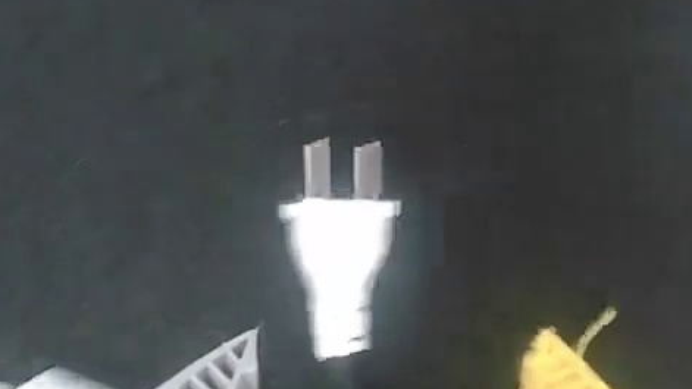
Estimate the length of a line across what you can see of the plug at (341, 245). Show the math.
Physical span ≈ 2.8 cm
Opposite edges: (293, 258), (392, 233)
Apparent span = √((392 − 293)² + (258 − 233)²) = 102 px
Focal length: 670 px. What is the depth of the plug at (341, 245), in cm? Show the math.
Distance = focal length × physical span ÷ apparent span = 670 × 2.8 ÷ 102 = 18.4 cm
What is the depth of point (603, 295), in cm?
19.9
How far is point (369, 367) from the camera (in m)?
0.19
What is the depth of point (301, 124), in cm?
17.8
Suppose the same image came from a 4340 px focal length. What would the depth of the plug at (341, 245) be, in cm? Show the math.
Distance = focal length × physical span ÷ apparent span = 4340 × 2.8 ÷ 102 = 119.1 cm
